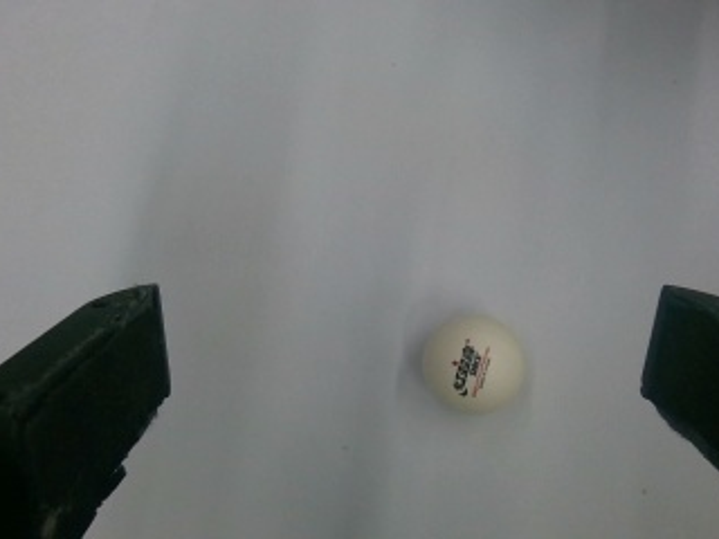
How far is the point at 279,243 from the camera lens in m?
0.247

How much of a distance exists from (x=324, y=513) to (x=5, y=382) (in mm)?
190

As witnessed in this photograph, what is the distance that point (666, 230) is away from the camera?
0.222 m

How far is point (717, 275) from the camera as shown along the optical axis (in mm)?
215

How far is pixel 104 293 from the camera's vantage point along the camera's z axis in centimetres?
25.5

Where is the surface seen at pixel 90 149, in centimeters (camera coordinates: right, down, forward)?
(-15.0, -6.7, 27.3)

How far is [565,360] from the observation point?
0.217 m

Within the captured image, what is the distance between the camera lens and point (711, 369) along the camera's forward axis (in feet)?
0.244

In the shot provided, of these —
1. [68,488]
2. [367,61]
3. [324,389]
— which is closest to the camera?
[68,488]

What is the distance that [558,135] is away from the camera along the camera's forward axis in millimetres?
238

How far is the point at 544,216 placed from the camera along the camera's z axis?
0.231 m

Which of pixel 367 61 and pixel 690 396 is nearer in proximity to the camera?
pixel 690 396

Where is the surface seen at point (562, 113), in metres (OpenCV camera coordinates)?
(0.101, -0.077, 0.240)

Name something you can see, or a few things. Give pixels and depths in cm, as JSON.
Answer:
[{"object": "ball", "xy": [470, 362], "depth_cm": 18.3}]

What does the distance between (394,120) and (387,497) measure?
18.2 cm

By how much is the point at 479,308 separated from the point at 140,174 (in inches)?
7.59

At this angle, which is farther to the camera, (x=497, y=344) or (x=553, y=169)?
(x=553, y=169)

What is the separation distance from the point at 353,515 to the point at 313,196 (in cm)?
15.2
